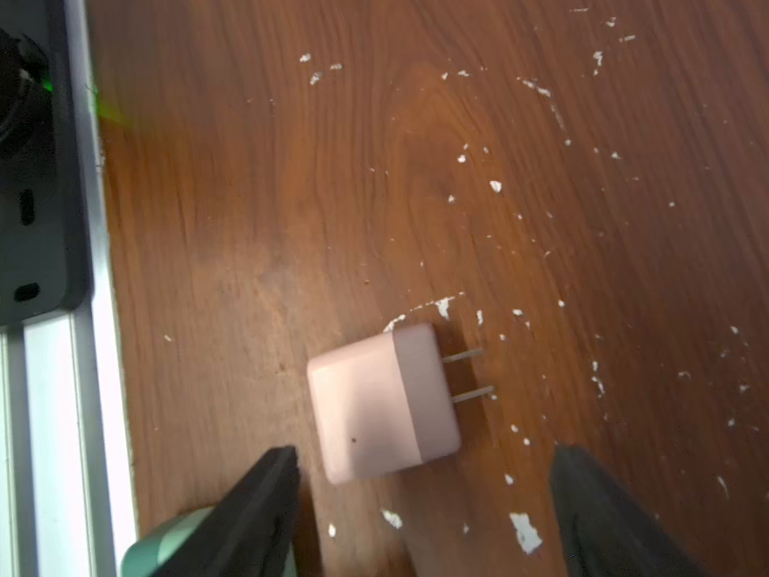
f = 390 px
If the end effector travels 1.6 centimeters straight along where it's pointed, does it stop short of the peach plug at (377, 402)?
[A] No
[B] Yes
[B] Yes
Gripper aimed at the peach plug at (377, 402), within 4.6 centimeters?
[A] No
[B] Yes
[B] Yes
